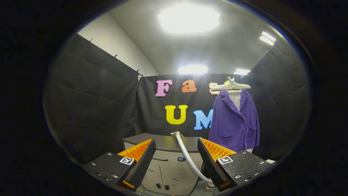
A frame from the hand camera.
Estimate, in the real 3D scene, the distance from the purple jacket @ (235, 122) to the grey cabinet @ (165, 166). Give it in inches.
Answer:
22.4 inches.
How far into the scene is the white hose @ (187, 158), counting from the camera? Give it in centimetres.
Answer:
34.9 centimetres.
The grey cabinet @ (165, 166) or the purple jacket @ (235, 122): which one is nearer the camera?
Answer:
The grey cabinet.
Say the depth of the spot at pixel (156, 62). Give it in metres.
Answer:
2.391 metres.
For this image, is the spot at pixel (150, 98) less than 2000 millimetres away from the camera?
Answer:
Yes.
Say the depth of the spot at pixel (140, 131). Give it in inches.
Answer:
42.7 inches.
